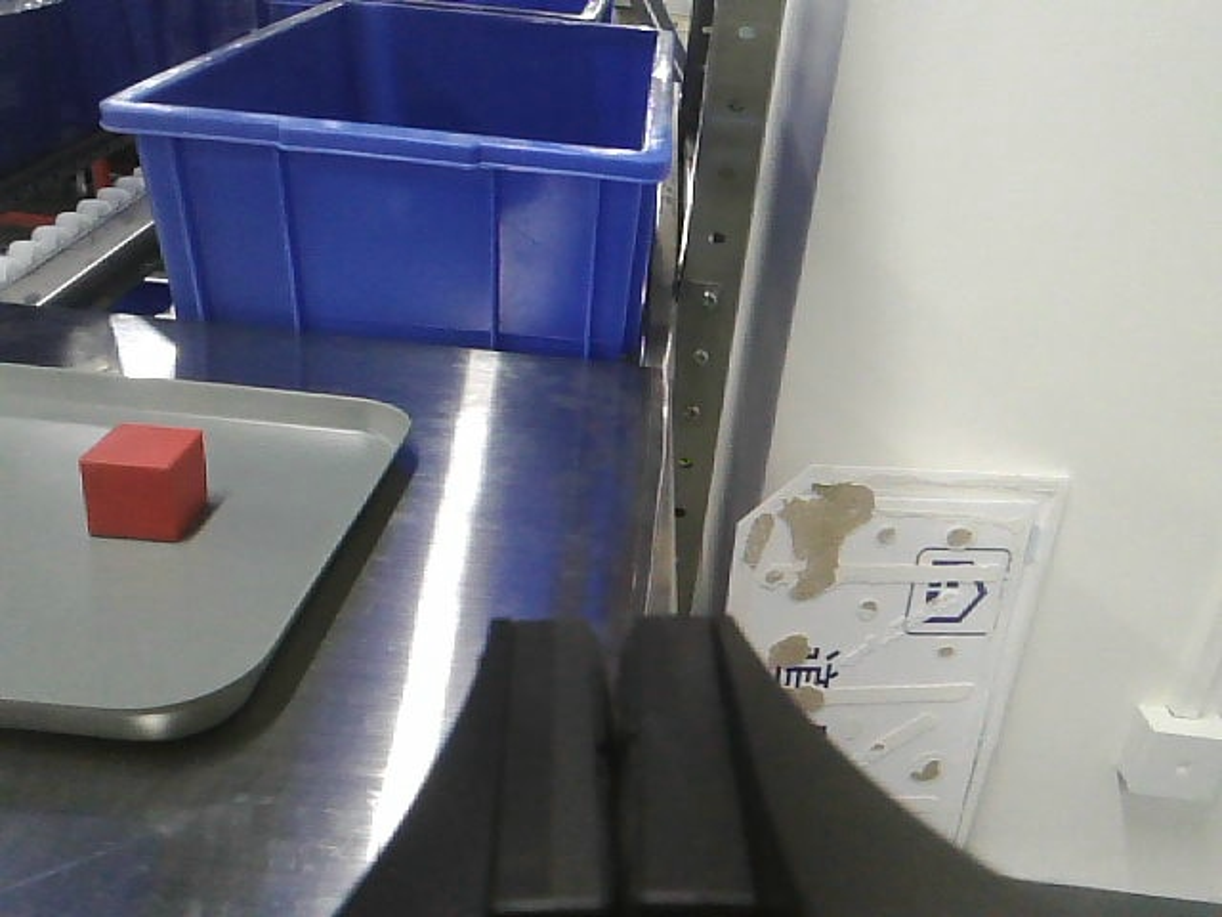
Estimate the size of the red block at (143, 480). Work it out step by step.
Physical size ≈ 4.7 cm
Edge pixels: (143, 425), (143, 539)
Apparent size = 539 - 425 = 114 px
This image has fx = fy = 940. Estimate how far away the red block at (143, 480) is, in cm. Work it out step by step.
Depth = focal length · physical size / apparent size = 940 · 4.7 / 114 = 38.8 cm
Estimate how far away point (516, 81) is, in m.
0.943
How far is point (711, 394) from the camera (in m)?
0.772
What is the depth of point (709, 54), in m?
0.667
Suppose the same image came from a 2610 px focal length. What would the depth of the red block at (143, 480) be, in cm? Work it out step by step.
Depth = focal length · physical size / apparent size = 2610 · 4.7 / 114 = 107.6 cm
